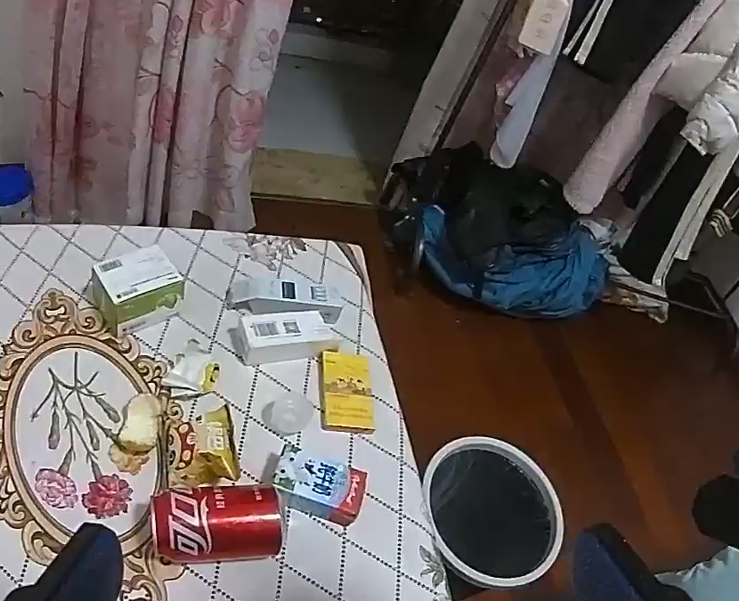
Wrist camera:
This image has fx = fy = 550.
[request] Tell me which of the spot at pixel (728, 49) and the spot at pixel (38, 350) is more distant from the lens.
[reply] The spot at pixel (728, 49).
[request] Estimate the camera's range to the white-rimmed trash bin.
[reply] 0.874m.
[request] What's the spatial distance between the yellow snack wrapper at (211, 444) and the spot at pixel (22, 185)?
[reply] 0.982m.
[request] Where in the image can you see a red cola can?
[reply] (217, 523)
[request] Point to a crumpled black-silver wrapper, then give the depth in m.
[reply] Not in view.
